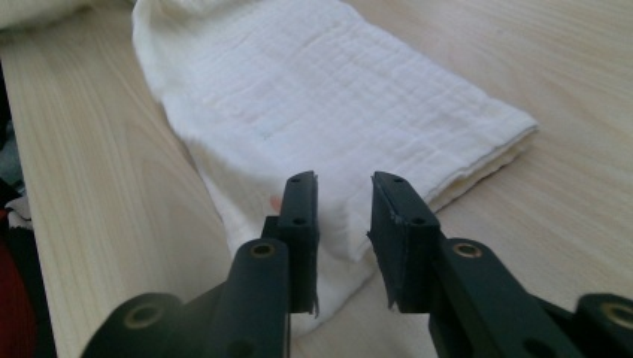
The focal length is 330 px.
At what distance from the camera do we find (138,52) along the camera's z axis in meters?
0.236

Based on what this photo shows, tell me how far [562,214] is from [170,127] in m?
0.210

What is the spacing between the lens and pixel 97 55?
27.4 centimetres

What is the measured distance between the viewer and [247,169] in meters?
0.159

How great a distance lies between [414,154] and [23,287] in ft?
0.945

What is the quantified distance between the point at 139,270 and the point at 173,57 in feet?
0.516

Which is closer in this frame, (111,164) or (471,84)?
(471,84)

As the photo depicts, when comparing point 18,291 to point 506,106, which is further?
point 18,291

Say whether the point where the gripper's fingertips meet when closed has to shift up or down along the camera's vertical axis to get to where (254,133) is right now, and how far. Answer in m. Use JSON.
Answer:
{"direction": "up", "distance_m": 0.031}

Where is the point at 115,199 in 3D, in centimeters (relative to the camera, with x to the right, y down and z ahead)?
(-11.2, 1.1, 18.1)

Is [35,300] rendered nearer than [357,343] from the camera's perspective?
No

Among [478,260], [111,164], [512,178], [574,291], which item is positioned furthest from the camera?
[111,164]

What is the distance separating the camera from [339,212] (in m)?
0.130

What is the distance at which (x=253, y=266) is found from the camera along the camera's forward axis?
0.063 m

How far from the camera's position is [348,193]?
0.138 m

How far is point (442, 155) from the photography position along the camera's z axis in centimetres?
14.6

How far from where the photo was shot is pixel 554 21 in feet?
0.619

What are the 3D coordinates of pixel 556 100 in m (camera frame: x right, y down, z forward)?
(0.119, -0.039, 0.159)

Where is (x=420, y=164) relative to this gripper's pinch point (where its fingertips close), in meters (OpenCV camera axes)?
(0.036, -0.013, 0.027)

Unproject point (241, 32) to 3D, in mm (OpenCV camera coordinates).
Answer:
(-54, -107, 235)

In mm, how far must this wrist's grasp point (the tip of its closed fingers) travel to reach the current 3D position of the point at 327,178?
37

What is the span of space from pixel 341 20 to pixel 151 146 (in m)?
0.144

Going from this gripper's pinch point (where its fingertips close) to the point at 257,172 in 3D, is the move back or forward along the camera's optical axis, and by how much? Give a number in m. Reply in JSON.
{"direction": "forward", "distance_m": 0.043}

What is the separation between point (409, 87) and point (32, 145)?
254 mm

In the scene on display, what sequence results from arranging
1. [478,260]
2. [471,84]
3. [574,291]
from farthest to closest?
1. [471,84]
2. [574,291]
3. [478,260]

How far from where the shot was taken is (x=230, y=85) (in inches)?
8.04

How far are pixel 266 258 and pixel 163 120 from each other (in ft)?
0.581
